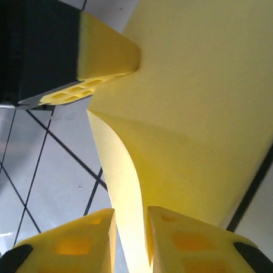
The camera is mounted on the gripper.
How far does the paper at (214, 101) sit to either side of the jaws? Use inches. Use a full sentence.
To line the gripper up with the paper at (214, 101), it needs to move 1.8 in right.
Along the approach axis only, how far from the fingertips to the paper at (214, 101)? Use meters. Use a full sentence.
Measured along the approach axis, the fingertips are short of the paper at (214, 101) by 0.053 m.
